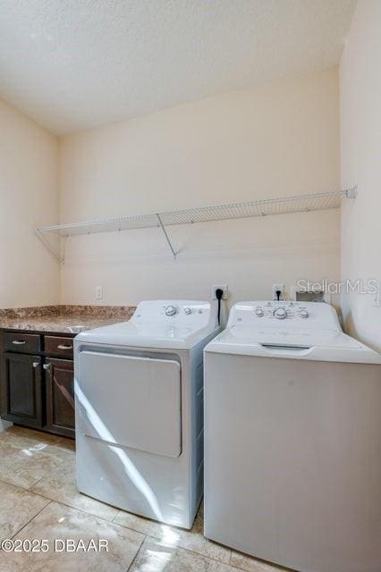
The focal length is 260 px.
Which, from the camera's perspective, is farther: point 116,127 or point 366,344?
point 116,127

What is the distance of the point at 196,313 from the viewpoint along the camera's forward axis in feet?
5.50

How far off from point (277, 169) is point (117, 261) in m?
1.49

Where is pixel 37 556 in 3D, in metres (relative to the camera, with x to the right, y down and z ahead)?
(-0.63, 1.12, 1.07)

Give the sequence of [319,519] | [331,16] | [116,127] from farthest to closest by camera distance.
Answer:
[116,127], [331,16], [319,519]

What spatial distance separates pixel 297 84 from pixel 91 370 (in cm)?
227

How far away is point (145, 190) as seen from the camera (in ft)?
7.21

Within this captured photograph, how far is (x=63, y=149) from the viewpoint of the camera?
2564 mm

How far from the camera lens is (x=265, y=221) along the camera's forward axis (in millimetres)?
1878

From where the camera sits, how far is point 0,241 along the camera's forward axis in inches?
81.1

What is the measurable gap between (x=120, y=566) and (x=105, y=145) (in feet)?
9.17

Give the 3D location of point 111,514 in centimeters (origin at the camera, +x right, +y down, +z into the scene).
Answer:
(-39, 112, 126)

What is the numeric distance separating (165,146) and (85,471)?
2.30m

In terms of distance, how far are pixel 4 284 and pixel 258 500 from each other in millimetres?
2237

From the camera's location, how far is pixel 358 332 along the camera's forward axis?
1312 mm

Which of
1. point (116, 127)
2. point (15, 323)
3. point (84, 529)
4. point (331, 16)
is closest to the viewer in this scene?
point (84, 529)

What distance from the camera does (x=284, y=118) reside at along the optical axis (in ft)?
5.99

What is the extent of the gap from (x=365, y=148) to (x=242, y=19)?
101 cm

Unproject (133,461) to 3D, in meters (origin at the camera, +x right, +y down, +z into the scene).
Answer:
(-0.27, 0.84, 1.23)

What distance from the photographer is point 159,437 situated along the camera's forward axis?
1.16 meters

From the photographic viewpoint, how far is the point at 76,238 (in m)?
2.49

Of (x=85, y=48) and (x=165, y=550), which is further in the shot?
(x=85, y=48)
